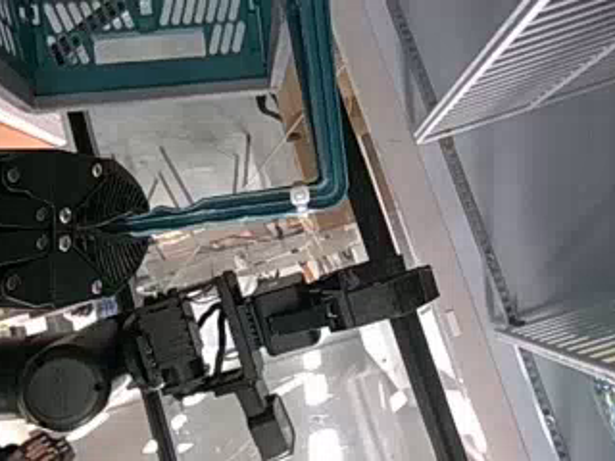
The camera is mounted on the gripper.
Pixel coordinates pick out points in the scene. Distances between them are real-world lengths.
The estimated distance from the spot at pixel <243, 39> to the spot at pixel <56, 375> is 30.8 cm.
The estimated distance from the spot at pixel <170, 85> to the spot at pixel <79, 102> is 7.0 cm.
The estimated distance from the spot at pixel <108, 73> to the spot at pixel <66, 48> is 3.6 cm.
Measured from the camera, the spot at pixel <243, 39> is 33.0 cm away.
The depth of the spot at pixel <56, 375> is 31.7 cm.
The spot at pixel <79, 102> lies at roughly 30.9 cm from the camera.
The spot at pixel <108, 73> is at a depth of 31.6 cm.
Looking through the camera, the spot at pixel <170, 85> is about 32.5 cm away.
